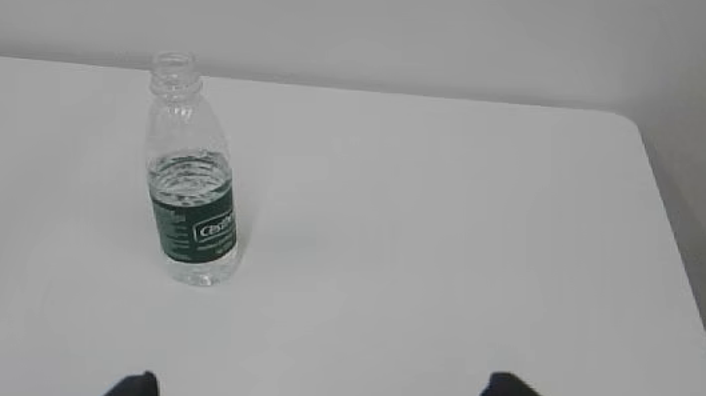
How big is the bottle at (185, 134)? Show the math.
Actual size ≈ 17.4 cm
Endpoints: (179, 53), (198, 285)
Size in pixels = √((198 - 179)² + (285 - 53)²) = 233 px
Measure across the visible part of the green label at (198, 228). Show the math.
Actual size ≈ 5.5 cm
Endpoints: (159, 233), (235, 224)
Size in pixels = √((235 - 159)² + (233 - 224)²) = 77 px
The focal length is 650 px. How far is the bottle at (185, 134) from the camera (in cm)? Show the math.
Depth = focal length · actual size / size in pixels = 650 · 17.4 / 233 = 48.5 cm
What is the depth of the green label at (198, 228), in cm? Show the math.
Depth = focal length · actual size / size in pixels = 650 · 5.5 / 77 = 46.4 cm
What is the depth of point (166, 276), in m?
0.522
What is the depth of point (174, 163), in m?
0.445
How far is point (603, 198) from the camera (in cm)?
59.7
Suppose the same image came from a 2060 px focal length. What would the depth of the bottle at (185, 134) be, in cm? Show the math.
Depth = focal length · actual size / size in pixels = 2060 · 17.4 / 233 = 153.8 cm
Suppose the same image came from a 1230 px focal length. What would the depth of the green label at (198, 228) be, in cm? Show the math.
Depth = focal length · actual size / size in pixels = 1230 · 5.5 / 77 = 87.9 cm
